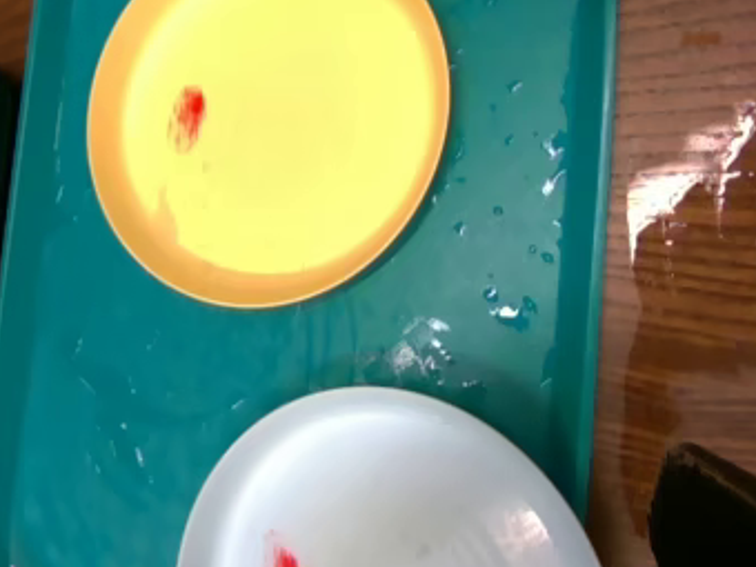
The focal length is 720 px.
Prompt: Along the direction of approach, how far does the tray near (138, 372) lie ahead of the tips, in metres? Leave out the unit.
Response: 0.231

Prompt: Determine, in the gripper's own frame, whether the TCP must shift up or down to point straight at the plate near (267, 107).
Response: down

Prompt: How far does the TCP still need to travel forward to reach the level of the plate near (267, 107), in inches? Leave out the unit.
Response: 10.8

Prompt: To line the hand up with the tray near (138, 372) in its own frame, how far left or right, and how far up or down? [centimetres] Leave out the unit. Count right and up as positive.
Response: [-8.6, -15.6]

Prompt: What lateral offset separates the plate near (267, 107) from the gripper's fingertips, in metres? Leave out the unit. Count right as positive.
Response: -0.019

